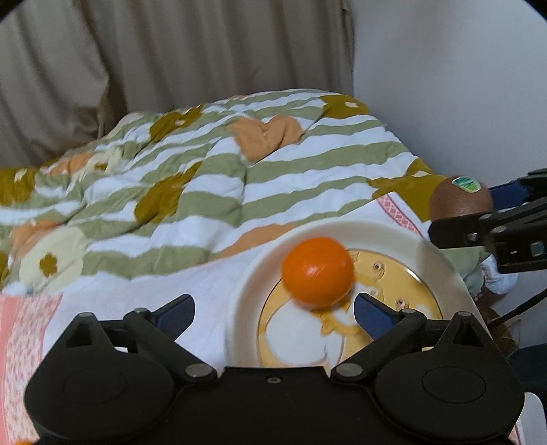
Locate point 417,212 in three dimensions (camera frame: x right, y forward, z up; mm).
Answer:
(254, 397, 47)

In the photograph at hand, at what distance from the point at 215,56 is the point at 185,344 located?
1182 millimetres

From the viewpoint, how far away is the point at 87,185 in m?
0.65

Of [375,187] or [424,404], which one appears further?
[375,187]

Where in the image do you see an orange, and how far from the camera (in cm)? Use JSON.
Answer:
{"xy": [317, 270], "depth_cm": 18.5}

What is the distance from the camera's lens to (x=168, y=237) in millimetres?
479

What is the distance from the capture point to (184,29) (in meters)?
0.78

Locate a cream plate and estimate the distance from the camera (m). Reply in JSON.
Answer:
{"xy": [393, 236], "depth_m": 0.218}

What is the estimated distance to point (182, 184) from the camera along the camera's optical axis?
604 mm

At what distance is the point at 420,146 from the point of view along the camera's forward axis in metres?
0.77

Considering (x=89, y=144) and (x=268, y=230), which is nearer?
(x=268, y=230)

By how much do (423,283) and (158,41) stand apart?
4.139ft

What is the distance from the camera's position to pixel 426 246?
0.656ft

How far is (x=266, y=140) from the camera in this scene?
0.69 m

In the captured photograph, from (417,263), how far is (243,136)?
0.59 metres

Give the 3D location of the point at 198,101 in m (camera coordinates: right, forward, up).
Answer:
(-0.369, 1.087, 0.673)

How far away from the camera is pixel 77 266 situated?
1.639 ft

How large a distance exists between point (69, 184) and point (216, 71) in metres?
0.81

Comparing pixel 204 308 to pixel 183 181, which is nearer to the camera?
pixel 204 308

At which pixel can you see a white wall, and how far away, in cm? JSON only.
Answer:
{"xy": [462, 103], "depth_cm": 50.3}
